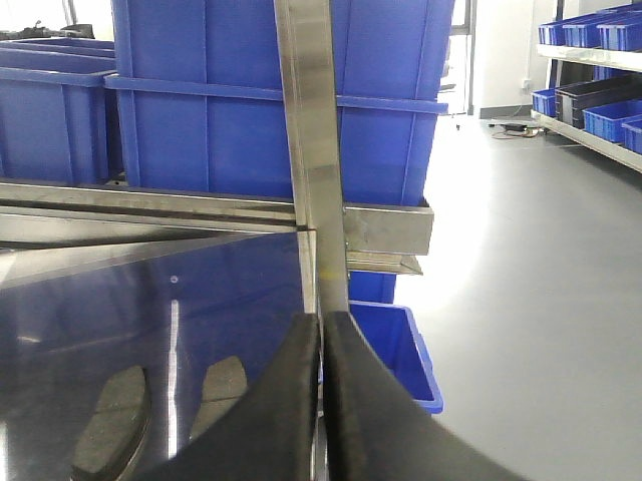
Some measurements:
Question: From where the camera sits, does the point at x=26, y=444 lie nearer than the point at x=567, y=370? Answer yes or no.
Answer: Yes

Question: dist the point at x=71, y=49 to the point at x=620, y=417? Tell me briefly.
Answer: Looks like 1941 mm.

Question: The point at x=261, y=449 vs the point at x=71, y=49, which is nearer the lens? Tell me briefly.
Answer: The closer one is the point at x=261, y=449.

